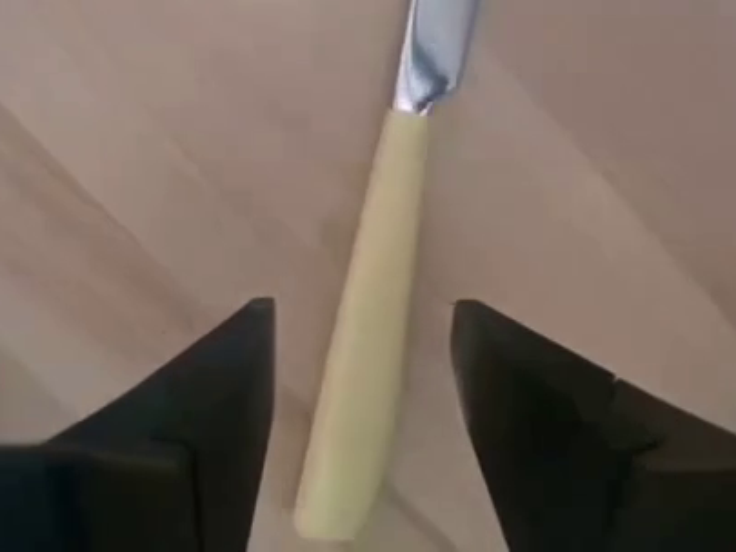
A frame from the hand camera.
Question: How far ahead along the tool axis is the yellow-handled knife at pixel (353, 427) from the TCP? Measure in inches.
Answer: 1.0

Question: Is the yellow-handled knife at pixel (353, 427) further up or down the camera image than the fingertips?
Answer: down

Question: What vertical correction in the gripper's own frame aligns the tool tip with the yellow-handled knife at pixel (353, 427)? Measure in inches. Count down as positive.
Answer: 1.7

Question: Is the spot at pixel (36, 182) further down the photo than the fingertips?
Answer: no

